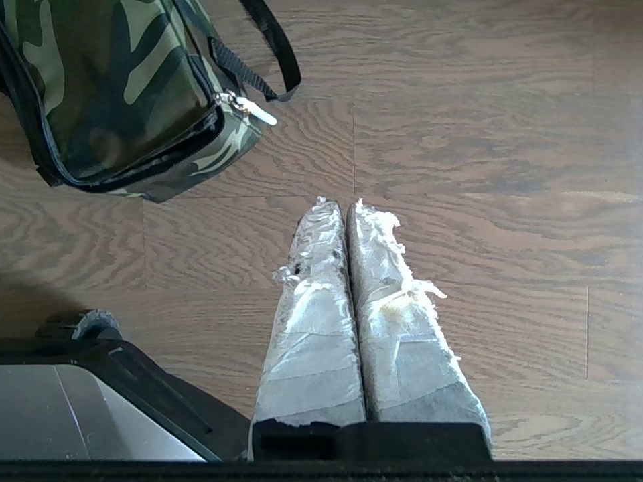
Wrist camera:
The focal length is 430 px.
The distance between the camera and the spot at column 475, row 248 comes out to 59.1 cm.
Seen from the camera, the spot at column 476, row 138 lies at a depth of 58.8 cm.
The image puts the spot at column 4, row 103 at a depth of 60.3 cm.
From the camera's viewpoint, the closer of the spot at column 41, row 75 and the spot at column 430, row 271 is the spot at column 41, row 75.
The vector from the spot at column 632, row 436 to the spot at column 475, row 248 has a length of 33.9 cm.
